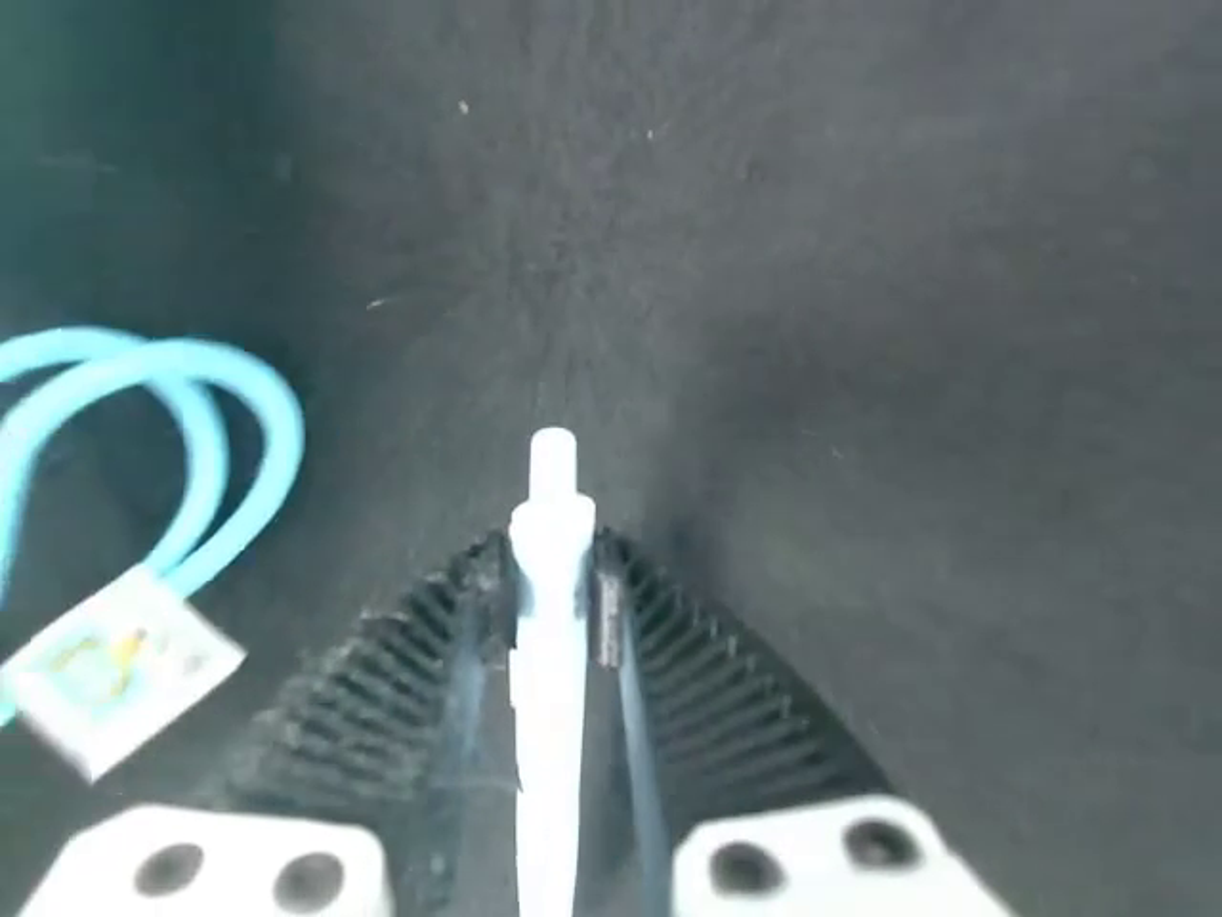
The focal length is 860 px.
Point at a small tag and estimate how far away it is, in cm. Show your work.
Location: (134, 658)
Edges: (71, 610), (167, 725)
Size in the image = √((167 − 71)² + (725 − 610)²) = 150 px
Actual size ≈ 3.3 cm
Distance from the camera = focal length × actual size ÷ size in the image = 860 × 3.3 ÷ 150 = 18.9 cm
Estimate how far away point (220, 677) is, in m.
0.19
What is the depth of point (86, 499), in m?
0.18
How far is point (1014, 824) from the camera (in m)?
0.21
